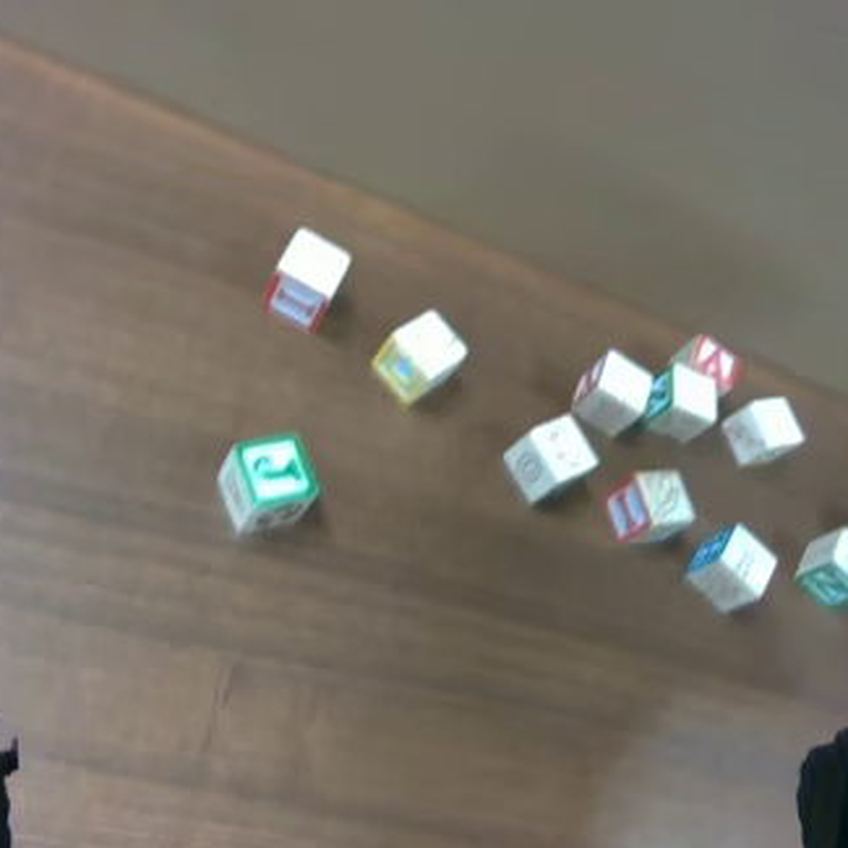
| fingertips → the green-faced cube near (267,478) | 10 inches. |
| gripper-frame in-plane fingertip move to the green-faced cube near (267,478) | 2 inches left; 3 inches down. |
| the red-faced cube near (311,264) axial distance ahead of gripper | 13 inches. |
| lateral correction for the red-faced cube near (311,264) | Left. |
